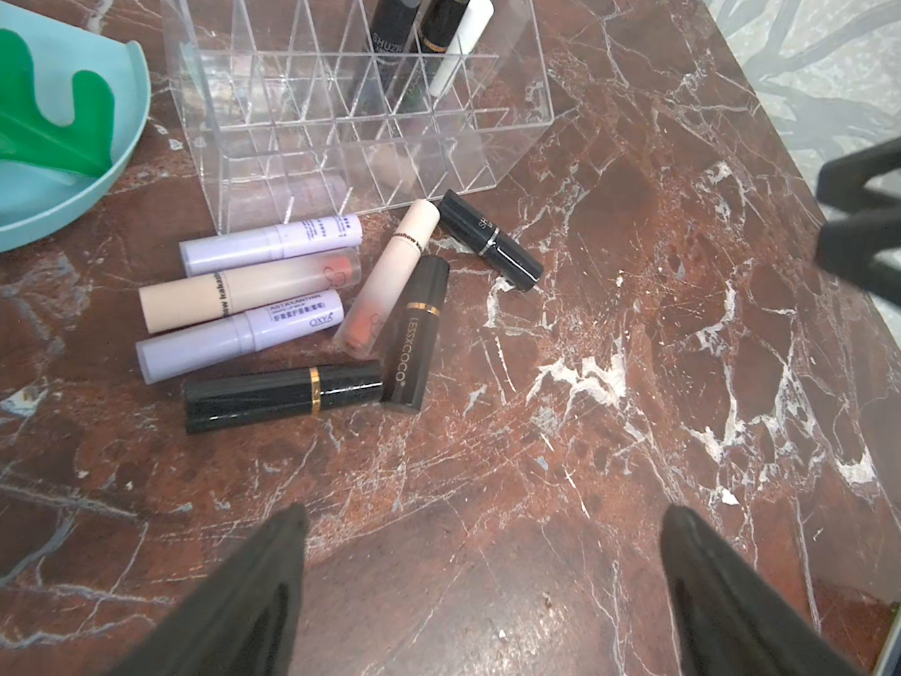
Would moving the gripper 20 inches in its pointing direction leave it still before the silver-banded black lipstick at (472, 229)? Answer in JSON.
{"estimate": false}
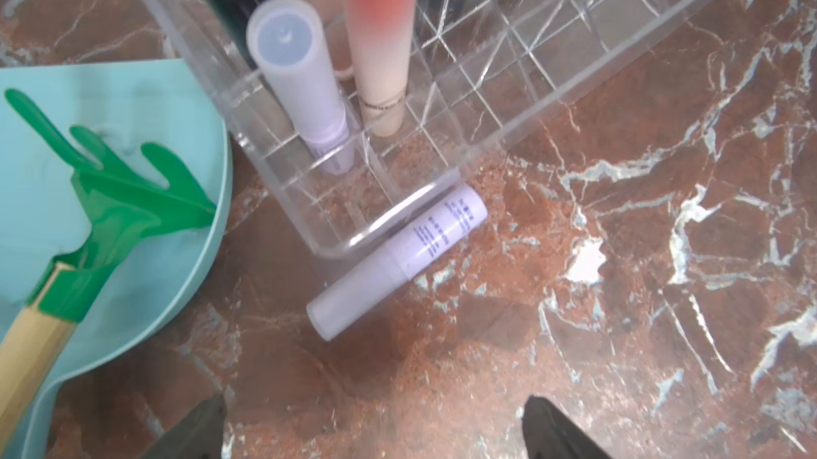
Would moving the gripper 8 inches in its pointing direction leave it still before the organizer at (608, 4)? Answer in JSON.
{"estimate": false}
